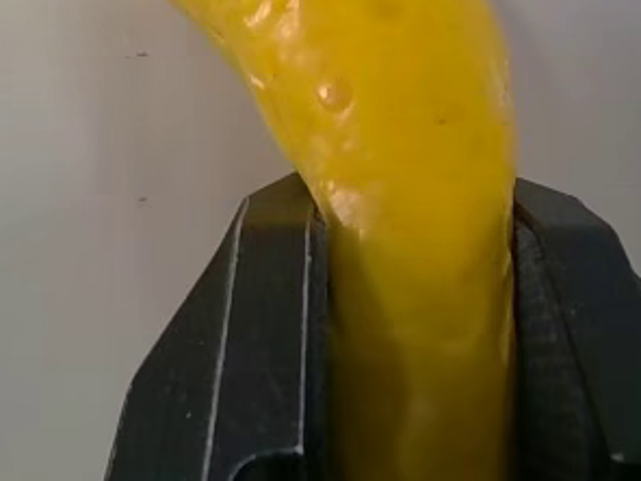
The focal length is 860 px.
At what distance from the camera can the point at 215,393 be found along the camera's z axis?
0.06 meters

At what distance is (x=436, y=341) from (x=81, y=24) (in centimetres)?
8.2

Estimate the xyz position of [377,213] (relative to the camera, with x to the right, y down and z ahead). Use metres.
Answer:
(0.005, -0.002, 0.074)

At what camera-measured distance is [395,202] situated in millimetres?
74

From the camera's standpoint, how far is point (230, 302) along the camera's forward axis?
0.222 ft

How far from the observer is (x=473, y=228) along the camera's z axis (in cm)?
7.4

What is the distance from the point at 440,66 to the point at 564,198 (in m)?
0.02

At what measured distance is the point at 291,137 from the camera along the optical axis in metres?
0.08

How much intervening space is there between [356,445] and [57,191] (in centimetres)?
6.7

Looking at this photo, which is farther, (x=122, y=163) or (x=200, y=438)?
(x=122, y=163)

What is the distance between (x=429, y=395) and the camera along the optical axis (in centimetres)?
7.2

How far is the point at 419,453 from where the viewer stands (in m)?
0.07

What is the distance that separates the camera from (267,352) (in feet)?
0.21

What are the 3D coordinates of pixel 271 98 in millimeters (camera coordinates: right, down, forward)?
(-5, -14, 82)

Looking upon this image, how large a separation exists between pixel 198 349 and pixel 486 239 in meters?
0.03

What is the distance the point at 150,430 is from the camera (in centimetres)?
6.2

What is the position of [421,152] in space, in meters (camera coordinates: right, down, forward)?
(0.009, -0.008, 0.075)
